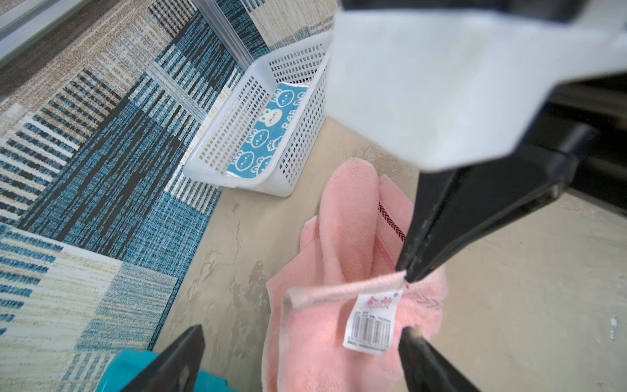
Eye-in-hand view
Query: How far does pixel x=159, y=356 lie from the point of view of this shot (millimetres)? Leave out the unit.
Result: 72
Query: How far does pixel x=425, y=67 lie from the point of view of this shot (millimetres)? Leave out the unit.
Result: 32
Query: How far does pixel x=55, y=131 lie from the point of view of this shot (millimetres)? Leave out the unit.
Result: 341
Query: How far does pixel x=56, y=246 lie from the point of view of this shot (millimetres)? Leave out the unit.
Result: 336
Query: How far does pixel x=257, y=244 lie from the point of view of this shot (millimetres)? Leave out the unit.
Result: 397
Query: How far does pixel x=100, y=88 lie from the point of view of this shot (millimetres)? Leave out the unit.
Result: 390
